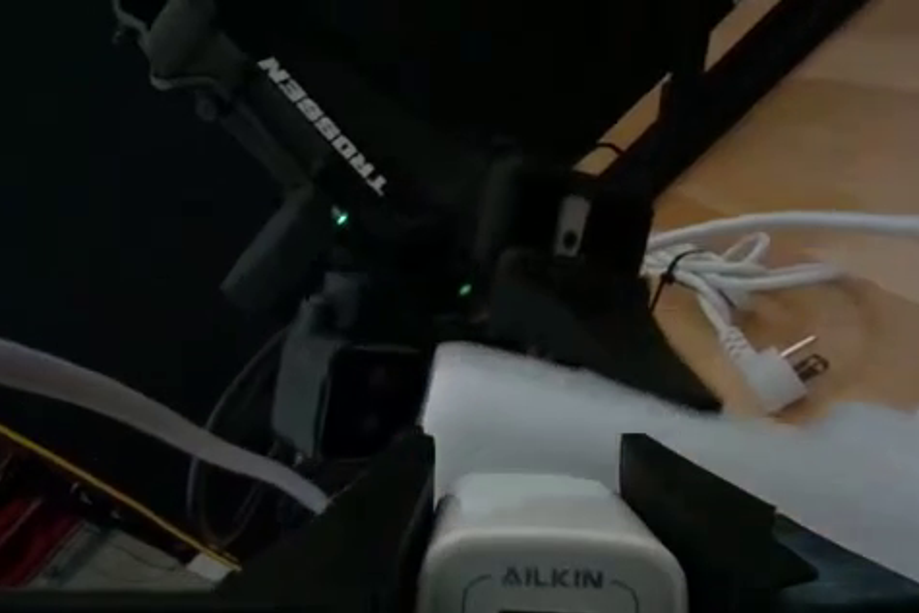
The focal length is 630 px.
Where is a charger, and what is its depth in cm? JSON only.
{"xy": [552, 590], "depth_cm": 6.8}
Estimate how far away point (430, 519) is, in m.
0.089
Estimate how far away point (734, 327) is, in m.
0.358
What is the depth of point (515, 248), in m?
0.212
